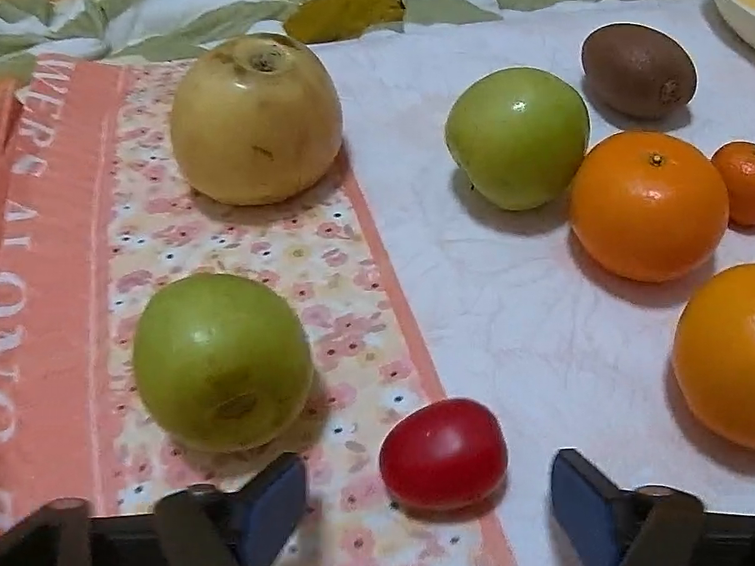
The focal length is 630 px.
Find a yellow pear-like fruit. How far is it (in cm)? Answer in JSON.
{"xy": [256, 112], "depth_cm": 21.0}
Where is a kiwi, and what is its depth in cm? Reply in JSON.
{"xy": [640, 75], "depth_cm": 25.7}
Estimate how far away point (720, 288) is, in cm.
16.8
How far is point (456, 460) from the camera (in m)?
0.160
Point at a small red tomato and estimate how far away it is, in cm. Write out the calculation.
Position in the image: (441, 458)
Edges: (382, 477), (502, 437)
Size in pixels = √((502 − 382)² + (477 − 437)²) = 126 px
True size ≈ 3.4 cm
Distance = focal length × true size / size in pixels = 630 × 3.4 / 126 = 17.0 cm
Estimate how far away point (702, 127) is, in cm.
28.2
